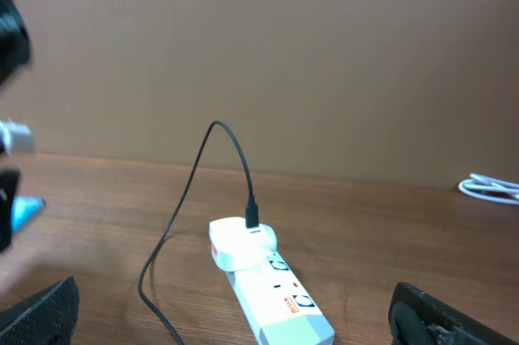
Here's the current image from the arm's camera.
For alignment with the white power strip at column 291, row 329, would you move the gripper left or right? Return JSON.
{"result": "right"}
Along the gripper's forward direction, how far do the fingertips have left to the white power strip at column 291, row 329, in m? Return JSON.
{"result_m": 0.129}
